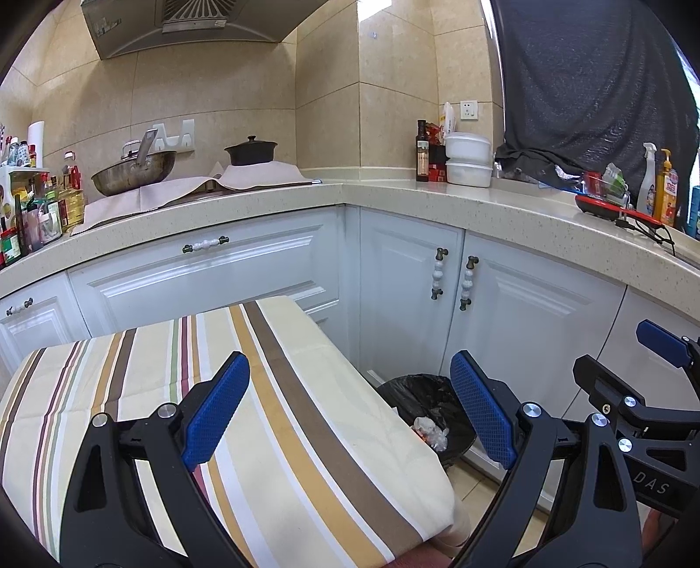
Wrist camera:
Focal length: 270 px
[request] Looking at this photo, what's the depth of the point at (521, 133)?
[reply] 0.792 meters
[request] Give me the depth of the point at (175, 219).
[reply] 0.500 meters
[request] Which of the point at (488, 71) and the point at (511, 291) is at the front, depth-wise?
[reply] the point at (511, 291)
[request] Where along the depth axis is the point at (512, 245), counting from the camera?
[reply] 0.422 meters
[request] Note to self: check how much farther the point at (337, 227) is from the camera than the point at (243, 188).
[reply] 0.184 meters
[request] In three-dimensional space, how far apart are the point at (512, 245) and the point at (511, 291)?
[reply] 0.088 meters
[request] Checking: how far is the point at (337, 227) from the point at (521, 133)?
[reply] 0.833 meters
